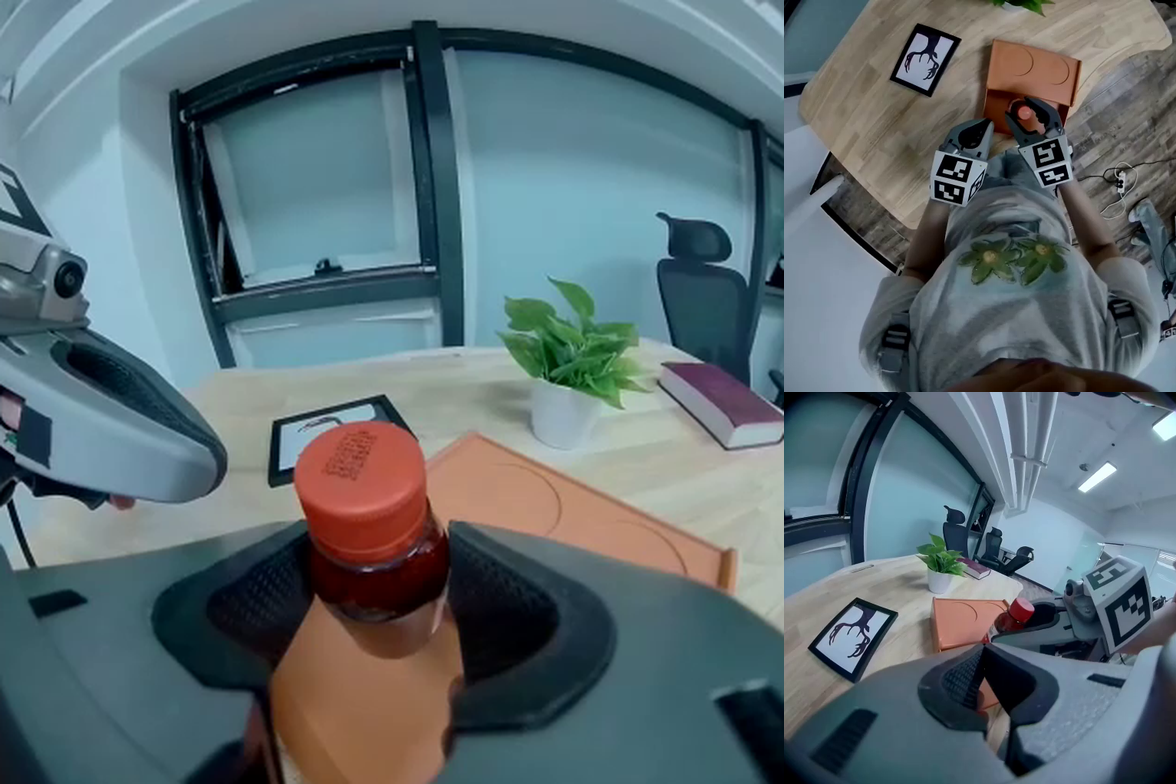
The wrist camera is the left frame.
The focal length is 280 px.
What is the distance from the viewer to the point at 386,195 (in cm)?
94.7

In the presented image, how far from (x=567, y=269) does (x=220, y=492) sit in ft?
4.050

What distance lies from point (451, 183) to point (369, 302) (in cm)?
48.8

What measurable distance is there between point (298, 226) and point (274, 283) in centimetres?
26.0

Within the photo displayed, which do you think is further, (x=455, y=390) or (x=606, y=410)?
(x=455, y=390)

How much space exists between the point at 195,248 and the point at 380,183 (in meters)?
0.745

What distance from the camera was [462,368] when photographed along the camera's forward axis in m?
0.616

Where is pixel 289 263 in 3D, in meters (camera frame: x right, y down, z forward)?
(-0.434, -0.547, 1.089)

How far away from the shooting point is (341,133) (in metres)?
0.814

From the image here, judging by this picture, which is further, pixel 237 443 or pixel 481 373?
pixel 481 373

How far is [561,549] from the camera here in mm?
65

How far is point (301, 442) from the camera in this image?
0.403m

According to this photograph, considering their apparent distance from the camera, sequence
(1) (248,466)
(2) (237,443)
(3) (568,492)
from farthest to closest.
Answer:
1. (2) (237,443)
2. (1) (248,466)
3. (3) (568,492)

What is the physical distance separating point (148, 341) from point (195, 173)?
65.7cm

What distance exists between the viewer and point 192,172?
0.740 meters

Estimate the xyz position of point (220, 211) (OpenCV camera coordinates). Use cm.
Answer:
(-69.2, -73.4, 91.1)

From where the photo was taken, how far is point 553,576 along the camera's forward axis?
0.053 metres

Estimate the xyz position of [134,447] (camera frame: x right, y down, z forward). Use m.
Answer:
(-0.086, 0.019, 0.073)

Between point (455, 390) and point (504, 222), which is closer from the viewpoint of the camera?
point (455, 390)

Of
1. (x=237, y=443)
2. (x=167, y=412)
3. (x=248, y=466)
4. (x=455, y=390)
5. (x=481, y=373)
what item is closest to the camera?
(x=167, y=412)

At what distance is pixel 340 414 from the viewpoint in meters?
0.468

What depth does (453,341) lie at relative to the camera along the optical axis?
98.1 centimetres

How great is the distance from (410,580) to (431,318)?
1.018 meters
